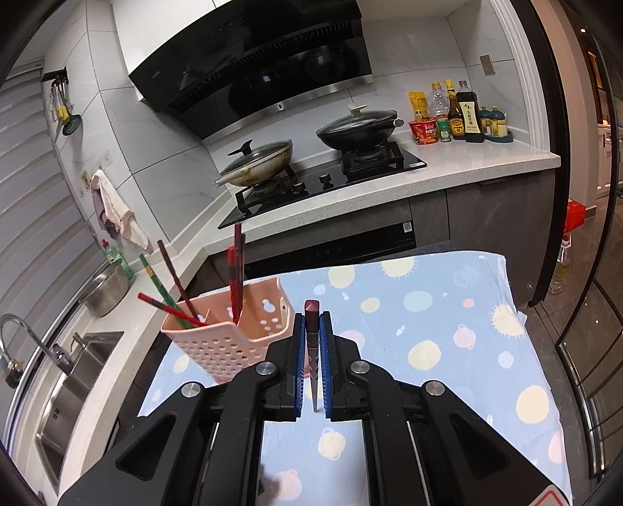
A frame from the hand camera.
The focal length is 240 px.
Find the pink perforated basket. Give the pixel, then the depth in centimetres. [233, 342], 27 centimeters
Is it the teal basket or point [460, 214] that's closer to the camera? No teal basket in view, so I can't say.
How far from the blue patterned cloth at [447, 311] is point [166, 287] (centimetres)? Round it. Around 70 centimeters
